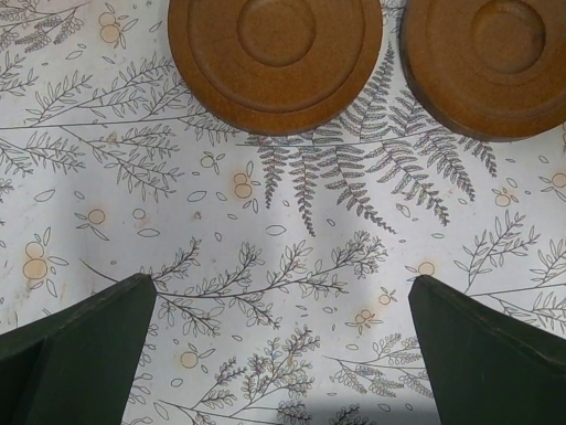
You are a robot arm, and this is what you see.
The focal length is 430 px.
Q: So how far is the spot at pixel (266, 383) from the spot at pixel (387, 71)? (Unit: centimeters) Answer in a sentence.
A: As the crow flies, the spot at pixel (266, 383) to the spot at pixel (387, 71) is 17.8 centimetres.
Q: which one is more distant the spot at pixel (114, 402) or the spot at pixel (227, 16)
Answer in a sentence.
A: Measured from the camera, the farther of the spot at pixel (114, 402) and the spot at pixel (227, 16) is the spot at pixel (227, 16).
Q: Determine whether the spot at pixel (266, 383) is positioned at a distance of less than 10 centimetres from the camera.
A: No.
